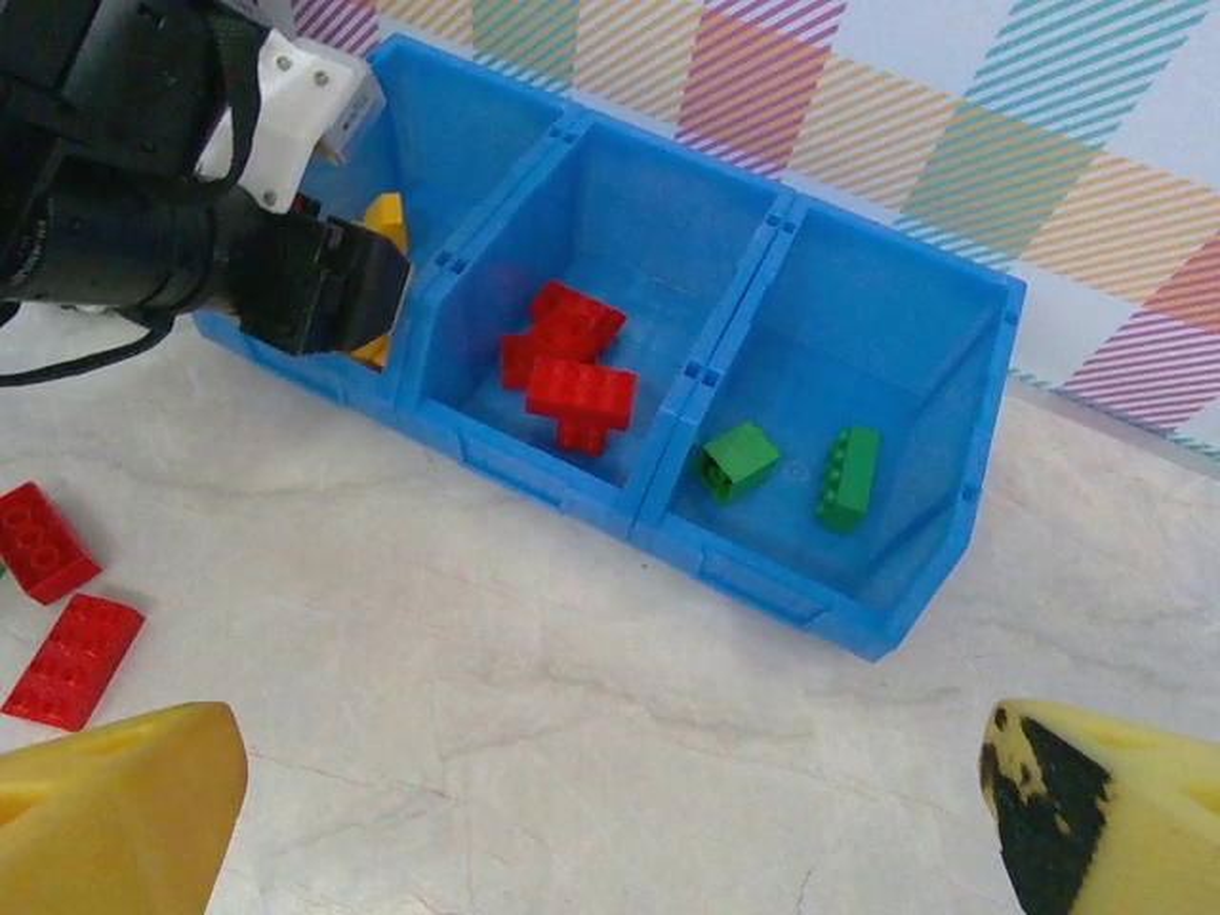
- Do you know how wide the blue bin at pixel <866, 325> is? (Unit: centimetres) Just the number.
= 15.1
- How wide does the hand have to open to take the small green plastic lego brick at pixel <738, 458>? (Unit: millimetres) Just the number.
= 48
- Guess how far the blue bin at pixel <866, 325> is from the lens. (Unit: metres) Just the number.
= 0.517
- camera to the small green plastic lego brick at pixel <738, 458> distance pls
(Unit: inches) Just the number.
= 18.2
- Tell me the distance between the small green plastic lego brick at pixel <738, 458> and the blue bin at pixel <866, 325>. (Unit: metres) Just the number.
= 0.146
